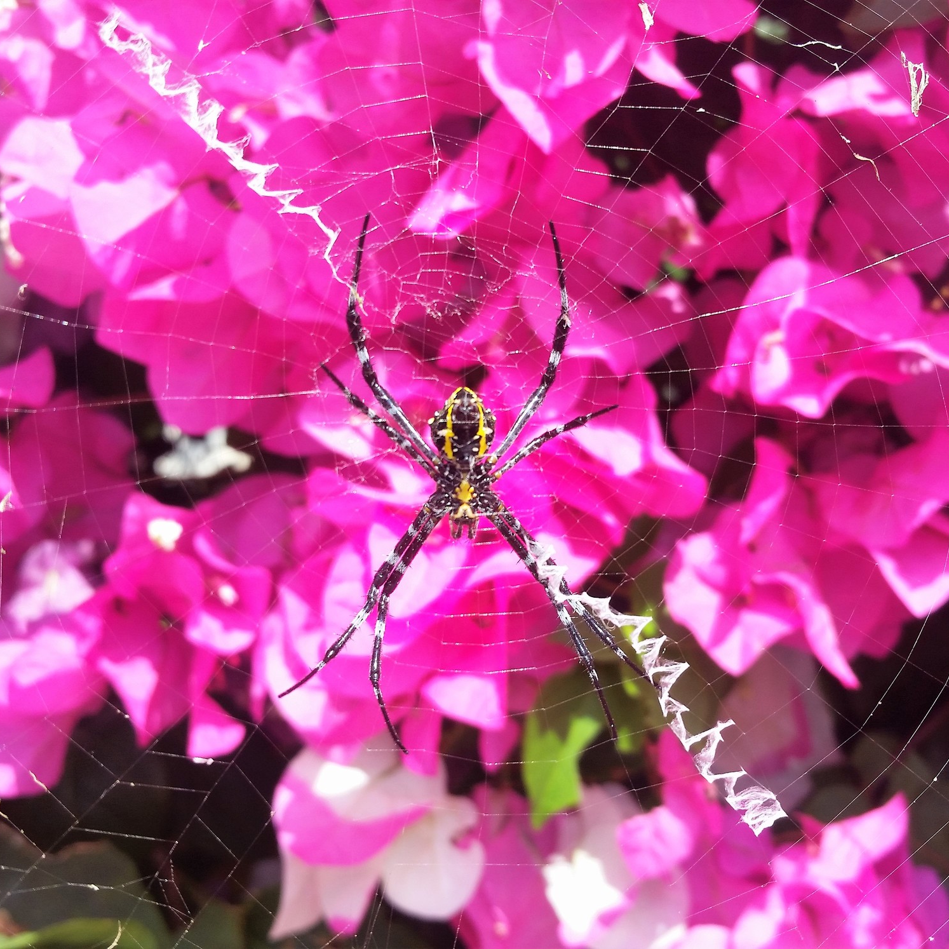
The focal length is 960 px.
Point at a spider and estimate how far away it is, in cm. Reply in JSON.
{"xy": [459, 483], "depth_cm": 11.7}
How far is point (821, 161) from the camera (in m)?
0.091
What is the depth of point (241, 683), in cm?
9.8
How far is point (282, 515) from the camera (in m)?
0.097
